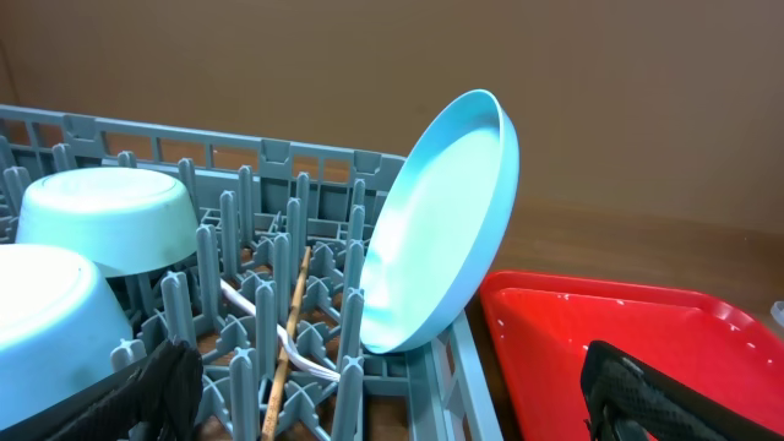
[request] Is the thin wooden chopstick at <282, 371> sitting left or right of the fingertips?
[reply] left
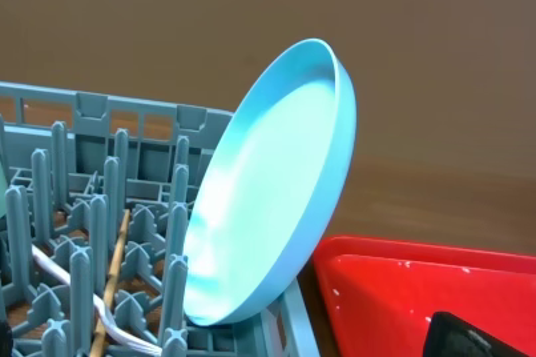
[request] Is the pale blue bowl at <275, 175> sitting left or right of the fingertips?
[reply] right
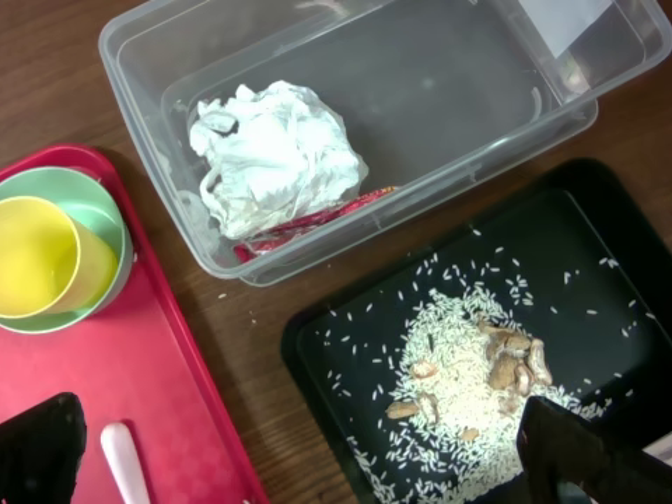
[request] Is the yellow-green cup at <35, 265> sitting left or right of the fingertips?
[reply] left
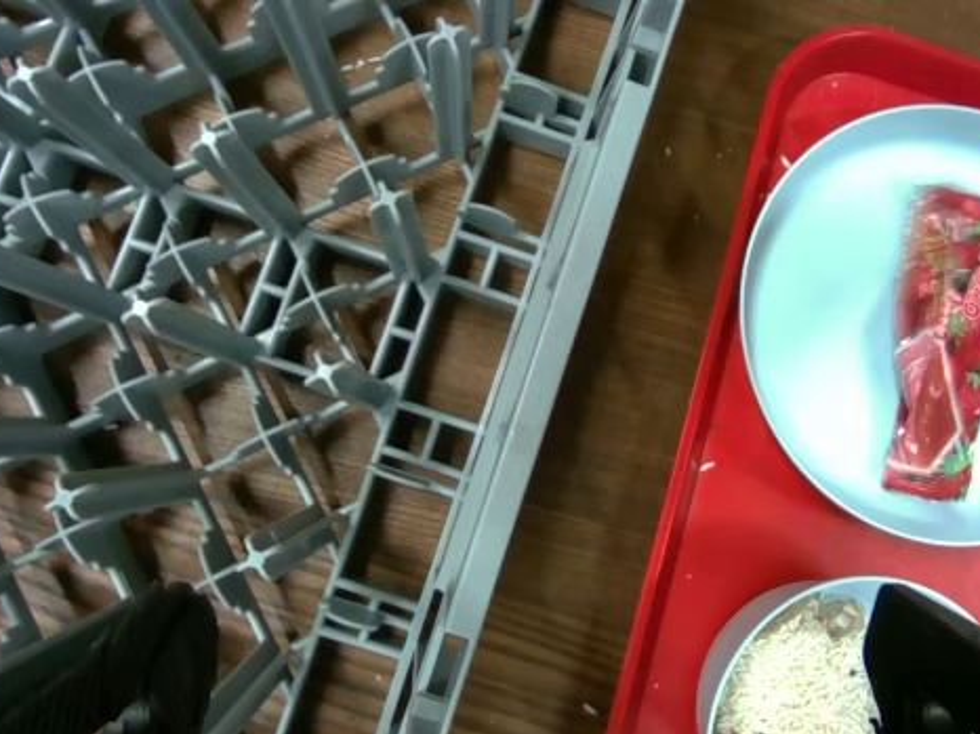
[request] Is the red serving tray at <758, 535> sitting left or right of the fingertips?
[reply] right
